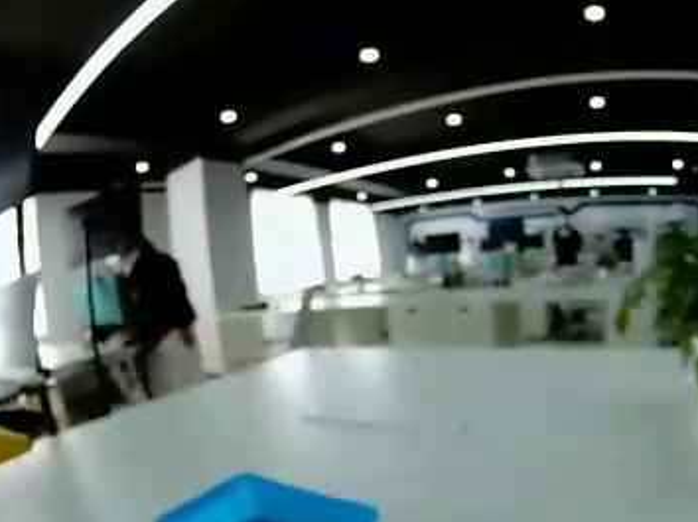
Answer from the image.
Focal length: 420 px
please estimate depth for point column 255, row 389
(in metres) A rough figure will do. 0.9 m
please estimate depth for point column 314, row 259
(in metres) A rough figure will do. 5.3 m
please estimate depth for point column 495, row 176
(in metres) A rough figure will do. 5.0 m
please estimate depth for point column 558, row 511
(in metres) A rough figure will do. 0.3 m
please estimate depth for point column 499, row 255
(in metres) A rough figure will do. 4.8 m
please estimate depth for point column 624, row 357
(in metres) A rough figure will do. 0.8 m
